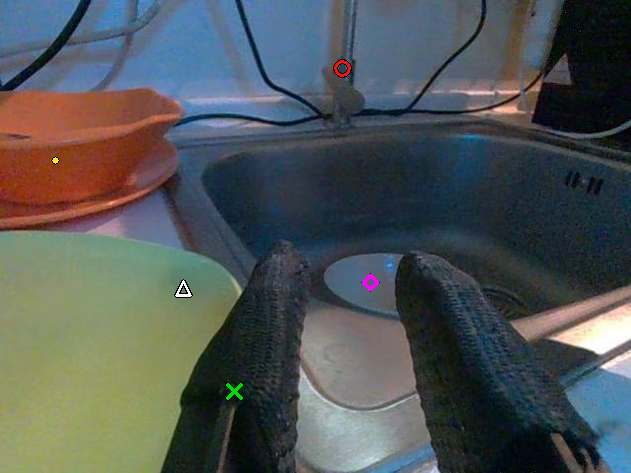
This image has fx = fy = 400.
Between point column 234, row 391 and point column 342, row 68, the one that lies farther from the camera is point column 342, row 68.
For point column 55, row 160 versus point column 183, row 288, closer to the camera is point column 183, row 288.
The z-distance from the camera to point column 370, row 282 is 0.449 m.
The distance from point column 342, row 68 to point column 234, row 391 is 0.532 m.
